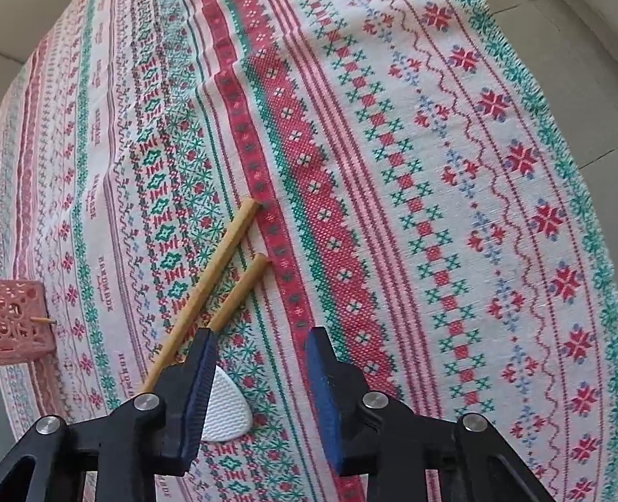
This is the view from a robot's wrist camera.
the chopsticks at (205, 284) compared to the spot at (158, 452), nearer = spot at (158, 452)
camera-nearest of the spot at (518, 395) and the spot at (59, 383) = spot at (518, 395)
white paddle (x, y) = (227, 408)
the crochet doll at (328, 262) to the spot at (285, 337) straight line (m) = not visible
